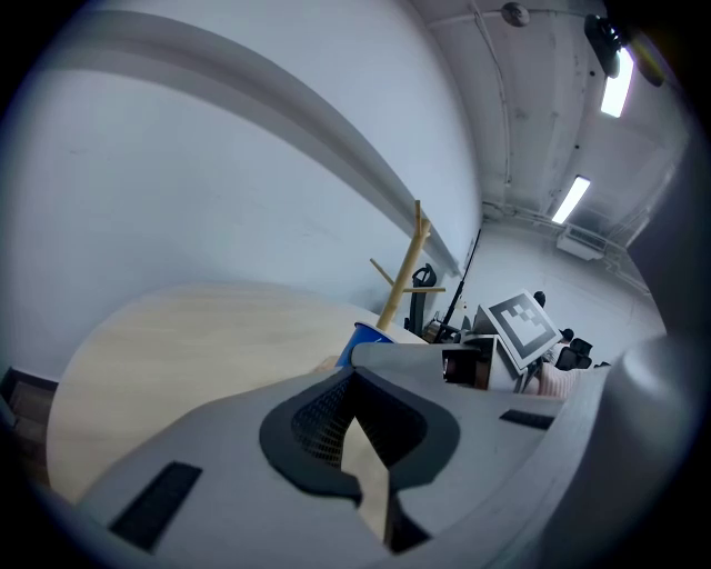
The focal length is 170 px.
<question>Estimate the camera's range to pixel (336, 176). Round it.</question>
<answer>0.74 metres or so.</answer>
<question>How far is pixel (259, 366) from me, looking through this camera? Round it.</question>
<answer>0.26 metres from the camera.</answer>
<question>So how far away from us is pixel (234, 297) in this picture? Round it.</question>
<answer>I'd say 0.46 metres.</answer>
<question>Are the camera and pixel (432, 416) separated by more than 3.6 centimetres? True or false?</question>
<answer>true</answer>
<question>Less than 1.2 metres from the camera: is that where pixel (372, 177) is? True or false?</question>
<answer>true</answer>
